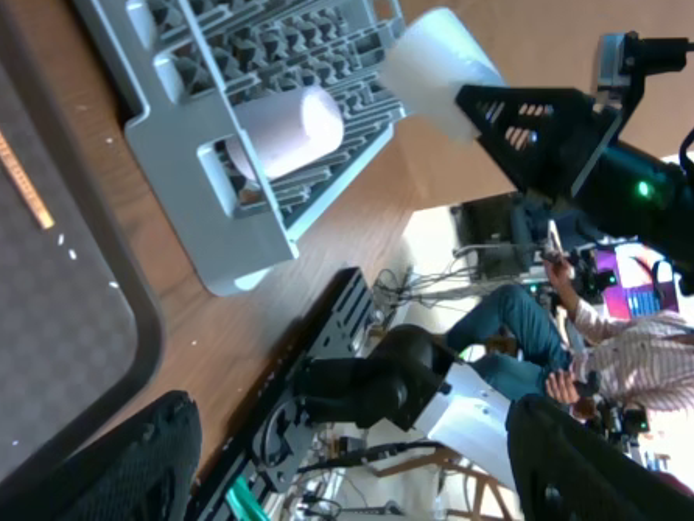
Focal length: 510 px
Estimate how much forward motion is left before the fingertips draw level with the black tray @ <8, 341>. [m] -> 0.168 meters
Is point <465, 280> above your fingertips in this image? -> yes
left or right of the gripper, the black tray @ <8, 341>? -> left
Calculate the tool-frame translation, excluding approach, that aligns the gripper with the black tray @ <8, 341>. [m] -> 0.202 meters to the left; 0.111 meters down
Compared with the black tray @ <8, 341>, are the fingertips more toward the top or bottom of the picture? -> bottom
